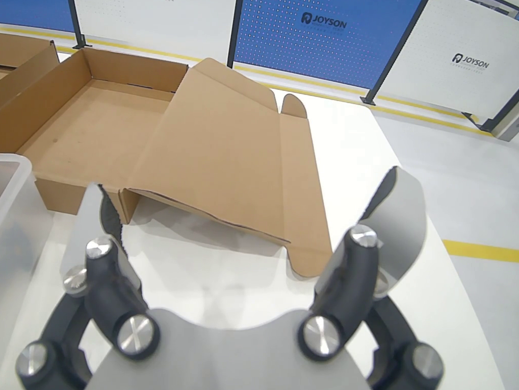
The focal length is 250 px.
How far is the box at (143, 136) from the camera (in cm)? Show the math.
Real size ≈ 47.8 cm
Edge pixels: (7, 101), (319, 183)
Apparent size = √((319 - 7)² + (183 - 101)²) = 323 px
Depth = focal length · real size / apparent size = 250 · 47.8 / 323 = 37.0 cm
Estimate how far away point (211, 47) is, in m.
2.308
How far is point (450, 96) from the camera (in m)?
2.291
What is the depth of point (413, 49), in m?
2.061
